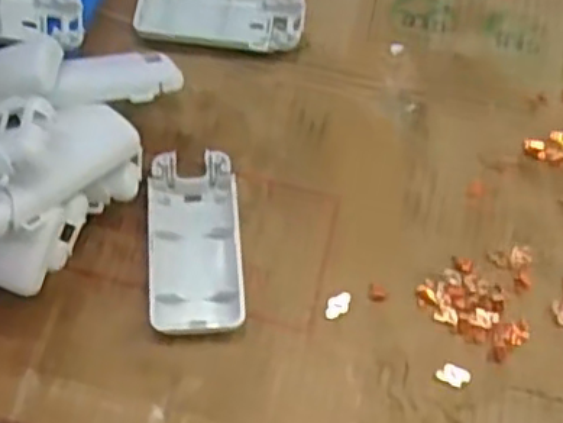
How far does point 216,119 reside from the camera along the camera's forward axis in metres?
0.443

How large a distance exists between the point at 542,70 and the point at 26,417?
0.334 m

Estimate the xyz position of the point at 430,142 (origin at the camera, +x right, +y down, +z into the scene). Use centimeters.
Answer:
(8.0, -3.7, 44.7)

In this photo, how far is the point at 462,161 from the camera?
443mm

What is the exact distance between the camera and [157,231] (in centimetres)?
40.5

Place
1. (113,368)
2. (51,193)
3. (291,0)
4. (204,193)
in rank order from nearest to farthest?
1. (51,193)
2. (113,368)
3. (204,193)
4. (291,0)

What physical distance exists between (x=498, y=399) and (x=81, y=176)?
22.1 cm

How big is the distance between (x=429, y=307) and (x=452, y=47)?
159mm

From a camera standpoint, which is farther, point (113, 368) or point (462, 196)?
point (462, 196)

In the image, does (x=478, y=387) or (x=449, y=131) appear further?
(x=449, y=131)

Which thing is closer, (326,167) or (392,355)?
(392,355)

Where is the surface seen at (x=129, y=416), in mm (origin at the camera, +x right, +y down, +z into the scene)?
(-71, 96, 373)

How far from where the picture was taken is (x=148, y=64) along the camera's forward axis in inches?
15.88

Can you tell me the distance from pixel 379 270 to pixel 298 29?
14.7 cm

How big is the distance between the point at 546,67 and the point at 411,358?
0.190m

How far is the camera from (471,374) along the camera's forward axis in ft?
1.291

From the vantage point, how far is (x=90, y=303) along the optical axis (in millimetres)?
396

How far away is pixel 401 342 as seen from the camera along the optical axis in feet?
1.315

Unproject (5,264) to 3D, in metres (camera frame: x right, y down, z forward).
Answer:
(-0.120, 0.023, 0.342)

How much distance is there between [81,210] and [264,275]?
97mm

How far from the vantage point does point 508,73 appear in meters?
0.468

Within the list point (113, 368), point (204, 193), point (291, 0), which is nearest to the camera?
point (113, 368)

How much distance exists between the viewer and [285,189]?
1.409ft
